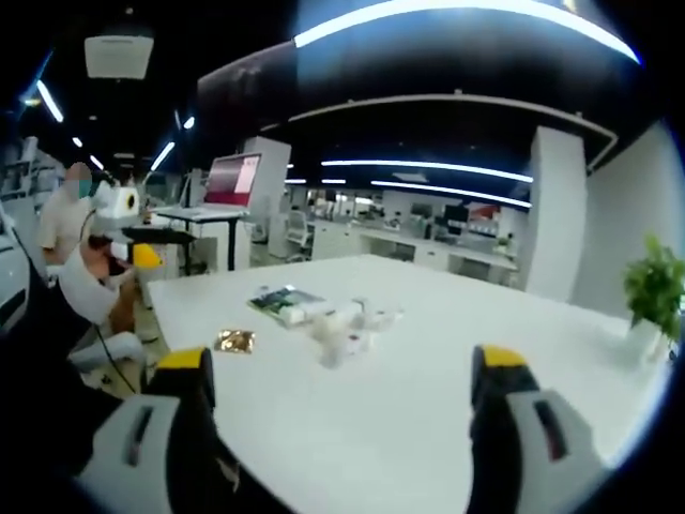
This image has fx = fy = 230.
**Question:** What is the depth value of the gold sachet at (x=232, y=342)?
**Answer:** 31.2 cm

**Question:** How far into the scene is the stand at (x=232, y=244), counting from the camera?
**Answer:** 93.9 cm

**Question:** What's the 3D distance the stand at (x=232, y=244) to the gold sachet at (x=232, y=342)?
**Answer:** 72.7 cm

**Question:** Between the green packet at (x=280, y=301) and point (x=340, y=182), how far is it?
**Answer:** 506.1 cm

